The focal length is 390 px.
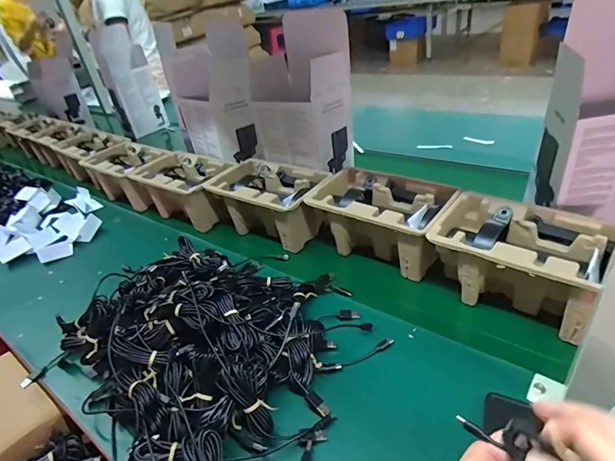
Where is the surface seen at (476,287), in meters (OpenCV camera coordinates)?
(0.233, 0.078, 0.537)

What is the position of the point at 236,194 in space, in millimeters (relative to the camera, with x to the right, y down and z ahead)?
(-131, -66, 721)

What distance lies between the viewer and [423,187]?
26.75 inches

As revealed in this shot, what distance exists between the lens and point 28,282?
79.2cm

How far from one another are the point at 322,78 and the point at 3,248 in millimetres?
763

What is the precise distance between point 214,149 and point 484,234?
24.85 inches

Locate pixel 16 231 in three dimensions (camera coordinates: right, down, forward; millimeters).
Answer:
(-680, 2, 912)

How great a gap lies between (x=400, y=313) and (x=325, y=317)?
0.444 ft

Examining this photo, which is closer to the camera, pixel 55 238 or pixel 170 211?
pixel 55 238

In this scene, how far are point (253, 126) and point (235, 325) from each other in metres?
0.54

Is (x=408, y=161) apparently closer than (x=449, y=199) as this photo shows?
No

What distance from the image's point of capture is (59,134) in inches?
52.24

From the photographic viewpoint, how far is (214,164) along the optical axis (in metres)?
0.92

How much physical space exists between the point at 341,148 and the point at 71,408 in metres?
0.63

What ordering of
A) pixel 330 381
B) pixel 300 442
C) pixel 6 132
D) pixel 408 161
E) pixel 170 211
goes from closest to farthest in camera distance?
pixel 300 442, pixel 330 381, pixel 170 211, pixel 408 161, pixel 6 132

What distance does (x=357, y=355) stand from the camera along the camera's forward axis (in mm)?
521

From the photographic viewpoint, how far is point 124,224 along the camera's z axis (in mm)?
921

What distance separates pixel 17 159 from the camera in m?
1.43

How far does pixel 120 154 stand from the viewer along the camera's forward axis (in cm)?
105.6

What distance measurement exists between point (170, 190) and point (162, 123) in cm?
89.1

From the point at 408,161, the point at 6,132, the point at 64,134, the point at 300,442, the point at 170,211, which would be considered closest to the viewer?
the point at 300,442

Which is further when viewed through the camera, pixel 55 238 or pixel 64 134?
pixel 64 134

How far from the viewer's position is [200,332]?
49.5 cm
